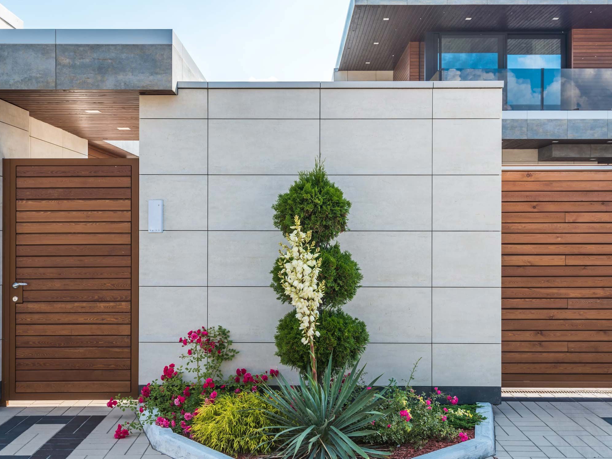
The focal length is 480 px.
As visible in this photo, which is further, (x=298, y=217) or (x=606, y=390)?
(x=606, y=390)

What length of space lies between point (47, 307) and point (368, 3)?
10.3 meters

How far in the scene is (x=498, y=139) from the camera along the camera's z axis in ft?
17.3

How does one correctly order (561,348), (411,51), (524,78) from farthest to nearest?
(411,51) → (524,78) → (561,348)

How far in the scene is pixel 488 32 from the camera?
13.1 m

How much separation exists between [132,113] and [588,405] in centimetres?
640

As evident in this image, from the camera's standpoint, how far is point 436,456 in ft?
12.9

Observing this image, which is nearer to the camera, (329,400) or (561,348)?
(329,400)

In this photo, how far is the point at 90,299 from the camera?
213 inches

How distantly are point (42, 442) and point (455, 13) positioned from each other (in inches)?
489

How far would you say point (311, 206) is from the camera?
13.9 ft

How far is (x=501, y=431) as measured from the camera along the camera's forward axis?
4.66 metres

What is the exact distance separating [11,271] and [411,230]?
4484 millimetres

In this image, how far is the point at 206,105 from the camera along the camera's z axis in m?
5.25

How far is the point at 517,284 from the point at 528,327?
1.74 ft

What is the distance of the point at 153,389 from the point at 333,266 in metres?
2.32

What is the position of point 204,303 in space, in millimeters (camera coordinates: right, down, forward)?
(-1102, 801, 5232)

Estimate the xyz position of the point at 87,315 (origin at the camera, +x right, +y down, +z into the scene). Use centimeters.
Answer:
(-247, 97, 540)

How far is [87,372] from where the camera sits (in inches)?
212

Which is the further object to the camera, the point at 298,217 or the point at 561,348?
the point at 561,348

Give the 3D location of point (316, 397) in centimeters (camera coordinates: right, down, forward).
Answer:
(8, 134, 386)

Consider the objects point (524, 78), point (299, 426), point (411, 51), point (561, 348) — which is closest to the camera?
point (299, 426)

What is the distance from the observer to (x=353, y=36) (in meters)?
13.9
